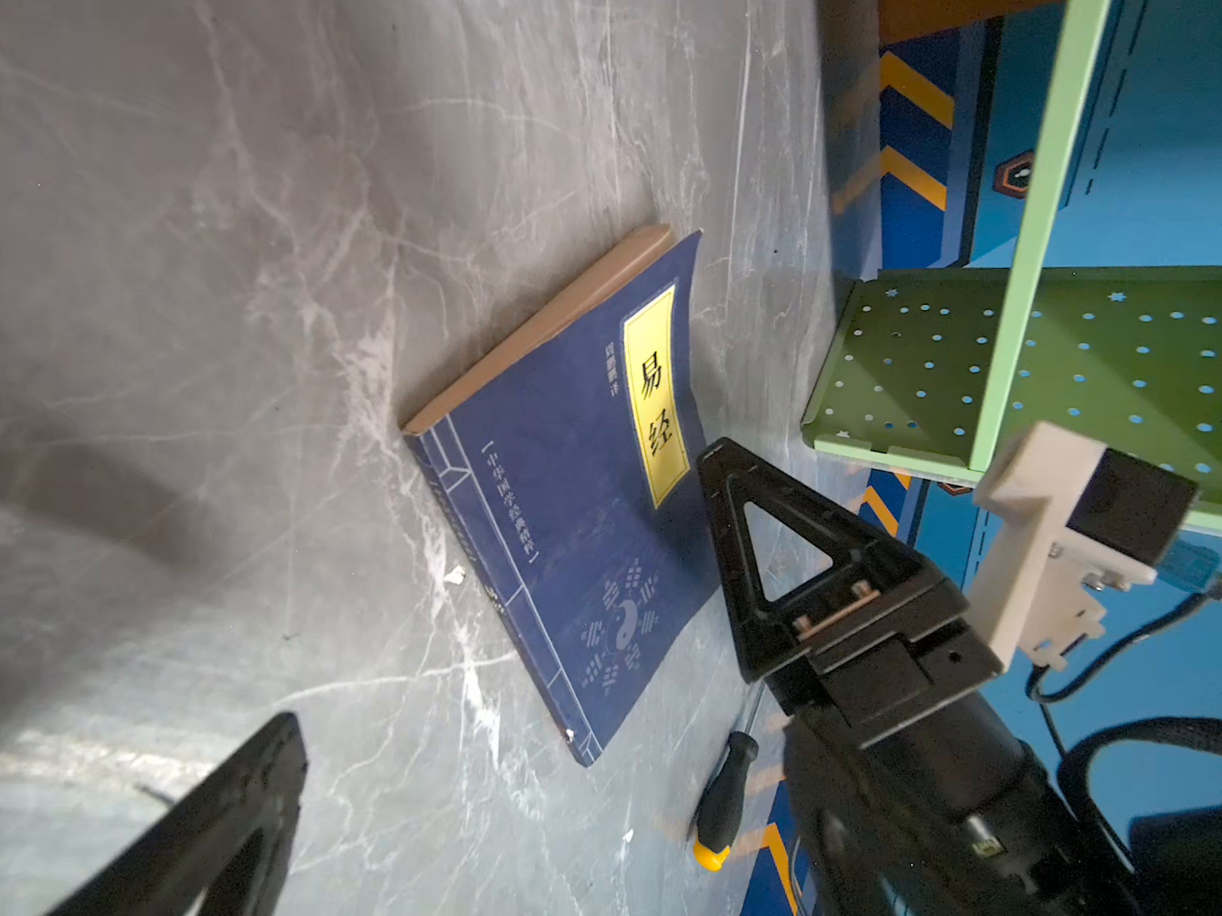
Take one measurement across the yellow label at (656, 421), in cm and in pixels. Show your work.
Physical size: about 8.7 cm
Endpoints: (647, 304), (663, 498)
Size in the image = sqrt((663 - 647)^2 + (498 - 304)^2) = 195 px
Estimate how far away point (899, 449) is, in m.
0.393
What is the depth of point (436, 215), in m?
0.137
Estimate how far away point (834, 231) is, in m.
0.419
